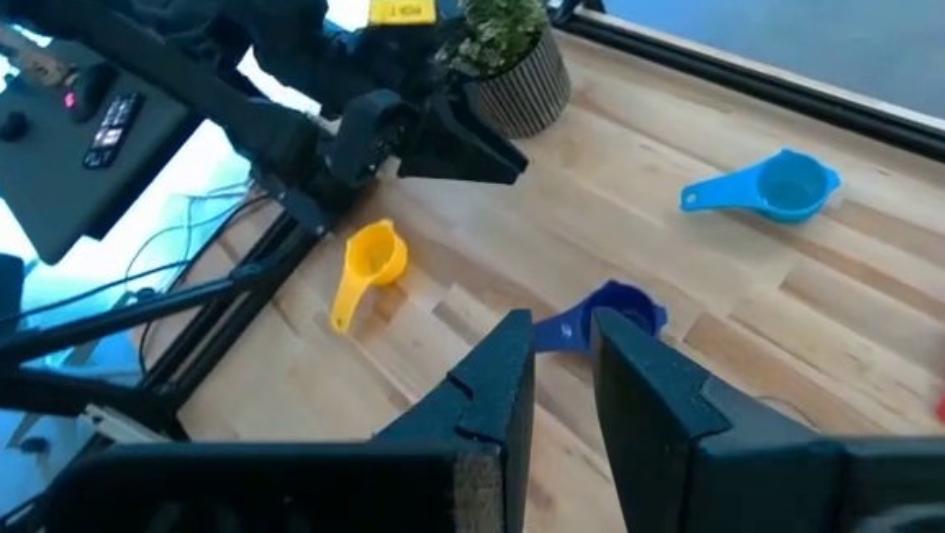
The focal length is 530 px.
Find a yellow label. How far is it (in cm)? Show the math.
Pixel: (395, 9)
Opposite edges: (370, 9), (434, 9)
Size in the image = 434 - 370 = 64 px
True size ~ 4.0 cm
Distance = focal length * true size / size in the image = 530 * 4.0 / 64 = 33.1 cm
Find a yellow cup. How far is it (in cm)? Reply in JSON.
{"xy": [377, 248], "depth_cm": 65.8}
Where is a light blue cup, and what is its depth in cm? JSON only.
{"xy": [785, 187], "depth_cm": 51.5}
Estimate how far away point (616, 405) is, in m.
0.09
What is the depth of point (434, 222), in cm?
67.7
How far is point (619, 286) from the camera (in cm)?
50.9
